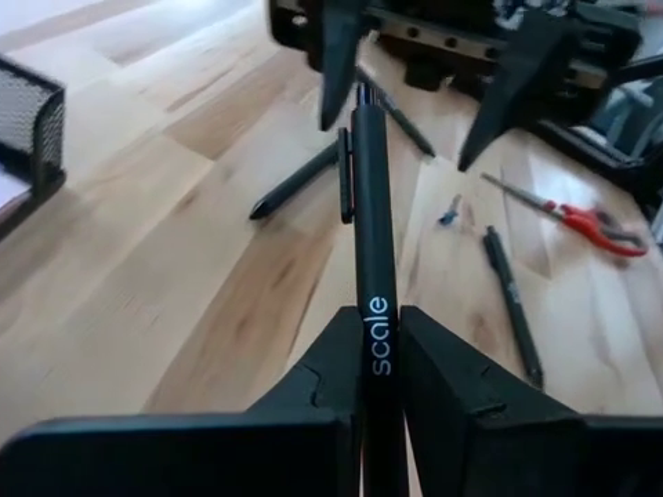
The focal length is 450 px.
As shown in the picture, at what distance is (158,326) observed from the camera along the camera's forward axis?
195 millimetres

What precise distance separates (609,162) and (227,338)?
59.9 centimetres

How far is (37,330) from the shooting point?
174mm

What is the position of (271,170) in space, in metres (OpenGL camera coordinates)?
(-0.040, 0.052, -0.302)

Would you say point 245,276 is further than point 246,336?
Yes

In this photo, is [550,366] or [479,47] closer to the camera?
[479,47]

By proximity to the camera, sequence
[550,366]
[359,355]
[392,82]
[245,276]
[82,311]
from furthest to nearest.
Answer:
[392,82], [550,366], [245,276], [82,311], [359,355]

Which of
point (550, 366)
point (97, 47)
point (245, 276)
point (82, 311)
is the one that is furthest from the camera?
point (97, 47)

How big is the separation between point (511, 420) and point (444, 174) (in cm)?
36.9

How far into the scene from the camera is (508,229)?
38.6 cm

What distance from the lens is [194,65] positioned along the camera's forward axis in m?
0.35

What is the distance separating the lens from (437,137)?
0.45 meters

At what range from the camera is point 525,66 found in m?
0.22

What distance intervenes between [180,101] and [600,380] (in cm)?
34.7

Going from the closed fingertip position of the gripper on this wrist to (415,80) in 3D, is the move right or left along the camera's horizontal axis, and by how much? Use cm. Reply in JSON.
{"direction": "right", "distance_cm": 2.9}

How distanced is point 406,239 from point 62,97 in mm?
213

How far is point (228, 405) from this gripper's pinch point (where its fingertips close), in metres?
0.10

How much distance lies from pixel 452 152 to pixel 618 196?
0.942ft

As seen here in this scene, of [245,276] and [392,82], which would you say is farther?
[392,82]

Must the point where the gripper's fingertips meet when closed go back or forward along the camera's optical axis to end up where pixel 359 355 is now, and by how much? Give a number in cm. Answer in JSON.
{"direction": "back", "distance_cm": 3.1}

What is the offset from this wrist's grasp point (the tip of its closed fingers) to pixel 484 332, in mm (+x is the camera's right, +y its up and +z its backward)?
(83, -33, -172)

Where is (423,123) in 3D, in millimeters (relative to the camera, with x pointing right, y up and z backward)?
(96, 130, -463)

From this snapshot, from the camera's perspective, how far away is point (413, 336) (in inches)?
3.40

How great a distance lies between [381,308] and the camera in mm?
99

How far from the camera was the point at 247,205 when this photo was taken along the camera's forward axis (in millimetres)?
270

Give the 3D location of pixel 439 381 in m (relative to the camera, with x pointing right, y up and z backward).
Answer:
(0.017, -0.021, -0.069)

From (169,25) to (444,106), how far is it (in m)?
0.30
